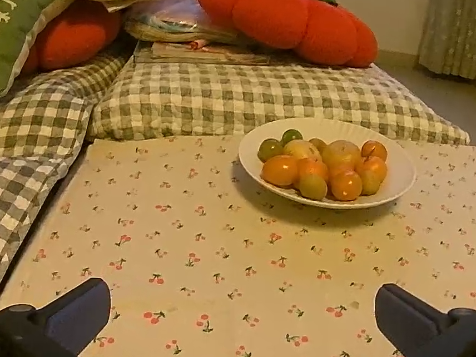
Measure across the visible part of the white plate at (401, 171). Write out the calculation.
Real span ≈ 20.9 cm
Edges: (238, 149), (416, 177)
Span in pixels = sqrt((416 - 238)^2 + (177 - 149)^2) = 180 px
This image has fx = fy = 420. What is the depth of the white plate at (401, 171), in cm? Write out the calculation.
Depth = focal length * real span / span in pixels = 420 * 20.9 / 180 = 48.8 cm
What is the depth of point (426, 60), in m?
2.31
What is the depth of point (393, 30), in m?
2.38
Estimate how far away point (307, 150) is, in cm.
47.9
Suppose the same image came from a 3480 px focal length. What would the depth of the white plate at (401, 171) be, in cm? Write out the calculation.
Depth = focal length * real span / span in pixels = 3480 * 20.9 / 180 = 404.1 cm
